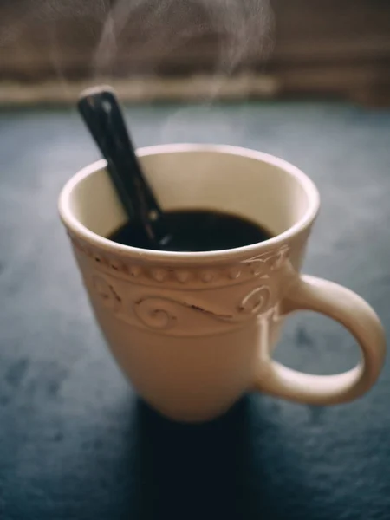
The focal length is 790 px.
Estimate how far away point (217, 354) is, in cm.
28.1
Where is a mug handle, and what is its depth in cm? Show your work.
Pixel: (347, 317)
Edge pixels: (302, 402), (354, 293)
Apparent size = √((354 - 302)² + (402 - 293)²) = 121 px
Actual size ≈ 4.3 cm
Distance = focal length × actual size / apparent size = 790 × 4.3 / 121 = 28.1 cm
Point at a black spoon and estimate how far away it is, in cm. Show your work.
Pixel: (123, 163)
Edge pixels: (90, 88), (161, 248)
Apparent size = √((161 - 90)² + (248 - 88)²) = 175 px
Actual size ≈ 6.9 cm
Distance = focal length × actual size / apparent size = 790 × 6.9 / 175 = 31.1 cm
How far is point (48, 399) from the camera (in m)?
0.33
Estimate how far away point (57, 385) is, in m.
0.34
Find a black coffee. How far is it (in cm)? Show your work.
Pixel: (197, 232)
Edge pixels: (108, 237), (266, 230)
Apparent size = √((266 - 108)² + (237 - 230)²) = 158 px
Actual size ≈ 6.6 cm
Distance = focal length × actual size / apparent size = 790 × 6.6 / 158 = 33.0 cm
